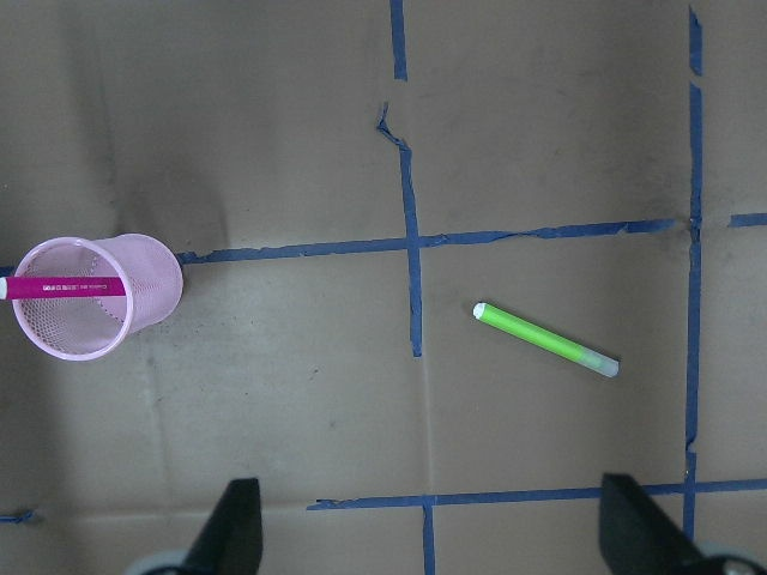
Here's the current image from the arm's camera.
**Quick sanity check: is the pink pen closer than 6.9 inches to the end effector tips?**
No.

